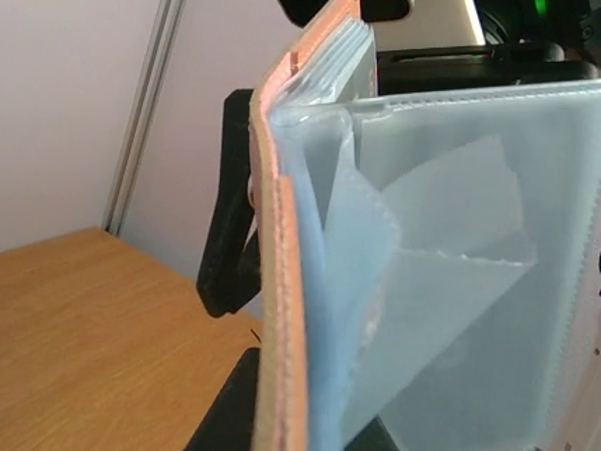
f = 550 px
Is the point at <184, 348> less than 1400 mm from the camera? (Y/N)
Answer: Y
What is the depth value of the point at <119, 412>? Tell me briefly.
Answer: Estimated at 615 mm.
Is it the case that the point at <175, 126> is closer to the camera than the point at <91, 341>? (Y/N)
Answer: N
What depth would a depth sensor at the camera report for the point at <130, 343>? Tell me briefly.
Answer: 729 mm.
